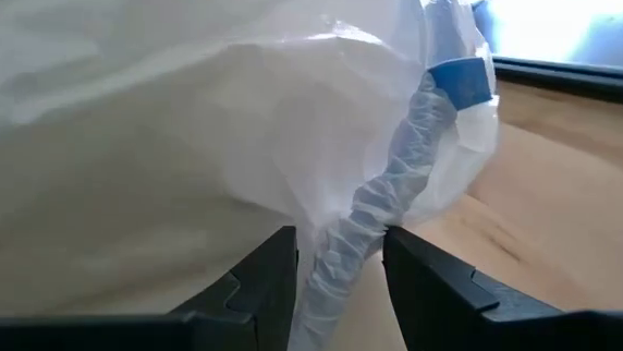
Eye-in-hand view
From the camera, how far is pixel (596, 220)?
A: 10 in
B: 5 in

A: 10 in

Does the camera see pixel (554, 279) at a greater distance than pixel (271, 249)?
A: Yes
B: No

A: Yes

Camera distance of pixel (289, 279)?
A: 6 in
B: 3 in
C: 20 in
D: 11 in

B: 3 in

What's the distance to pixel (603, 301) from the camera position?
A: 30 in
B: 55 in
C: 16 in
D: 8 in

D: 8 in

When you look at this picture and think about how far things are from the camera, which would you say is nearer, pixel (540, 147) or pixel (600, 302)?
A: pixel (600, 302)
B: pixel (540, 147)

A: pixel (600, 302)

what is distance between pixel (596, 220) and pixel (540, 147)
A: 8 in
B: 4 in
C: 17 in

B: 4 in

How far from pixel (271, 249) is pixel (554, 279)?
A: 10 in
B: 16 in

A: 10 in

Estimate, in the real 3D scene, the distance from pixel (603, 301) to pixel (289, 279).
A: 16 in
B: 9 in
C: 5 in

B: 9 in

